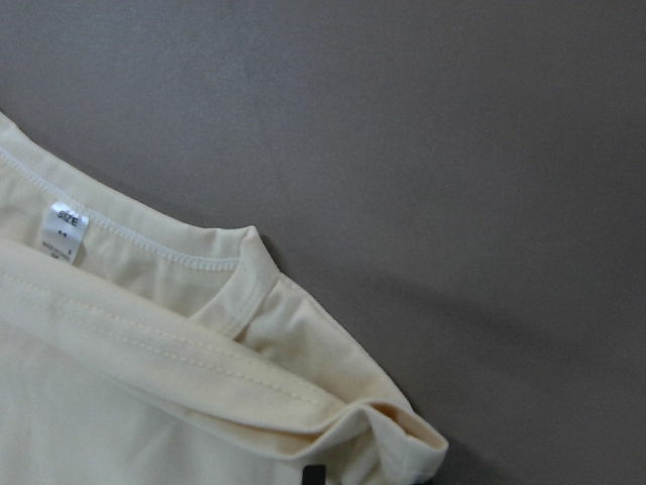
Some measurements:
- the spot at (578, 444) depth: 14.5 centimetres
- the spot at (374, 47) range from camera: 17.4 centimetres
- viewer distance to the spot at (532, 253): 15.4 centimetres
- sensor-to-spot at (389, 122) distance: 16.9 centimetres
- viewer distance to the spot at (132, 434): 18.1 centimetres
